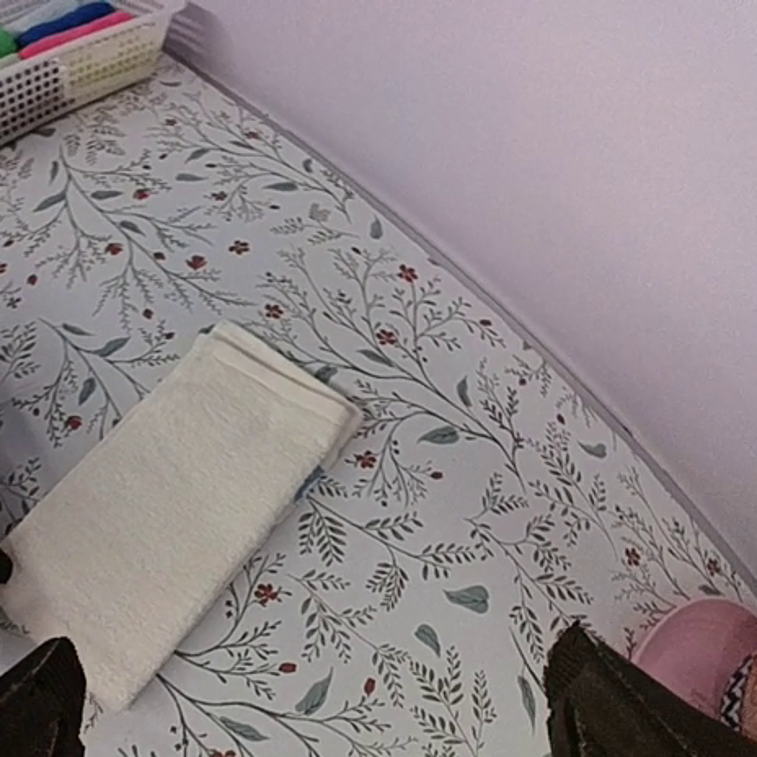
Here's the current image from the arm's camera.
The towel at pixel (146, 531) lies ahead of the gripper tips, along the gripper axis, by 19.7 centimetres.
The side-to-side move that centers the gripper on the towel at pixel (146, 531) is 10.1 centimetres to the left.
